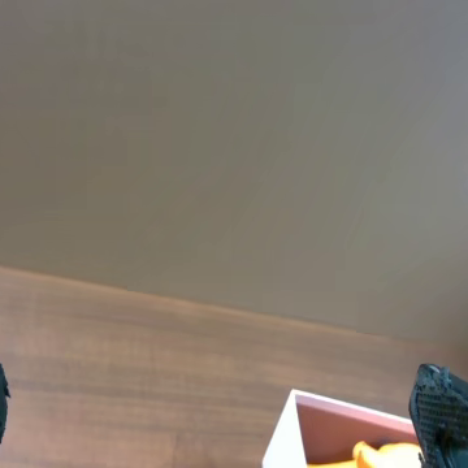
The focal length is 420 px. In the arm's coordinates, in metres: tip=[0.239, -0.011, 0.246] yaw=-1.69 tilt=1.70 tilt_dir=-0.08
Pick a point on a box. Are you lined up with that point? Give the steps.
Box: at (324, 424)
Spot straight below the gripper: below the picture
Offset right in the picture ≈ 0.162 m
Offset up in the picture ≈ 0.237 m
Picture right, in the arm's axes = (cos(yaw), sin(yaw)) = (cos(-1.69), sin(-1.69)) = (-0.119, -0.993)
Picture up, in the arm's axes = (-sin(yaw), cos(yaw)) = (0.993, -0.119)
Move = offset right * picture right + offset up * picture up = 0.162 * (-0.119, -0.993) + 0.237 * (0.993, -0.119) = (0.216, -0.189) m
Goal = tip + move = (0.239, -0.011) + (0.216, -0.189) = (0.455, -0.200) m
Length of the move = sqrt(0.216^2 + (-0.189)^2) = 0.287 m
Lined up (within 0.02 m)? 0.287 >= 0.02, so no
